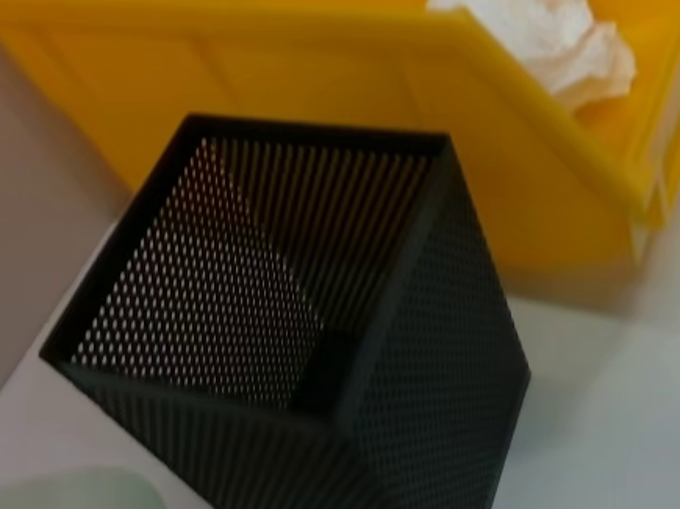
> Could you estimate how much farther pixel (554, 249) is from the camera than pixel (246, 480)? No need to be exact.
2 in more distance.
> Would you say pixel (577, 427) is behind pixel (419, 480), depth-wise, from the camera's view? (yes/no)
yes
> how far away is pixel (139, 49) from the camera in this shot
No need to be exact.
The depth is 11 in.
> Please estimate how far pixel (419, 480) lies from pixel (219, 106). No need to be exact.
About 5 in.
> From this vantage point, how far off is pixel (219, 106)? No need to be exact.
Somewhere near 11 in.
> How far away from the viewer does pixel (613, 291) sit? No need to be exact.
Roughly 12 in.
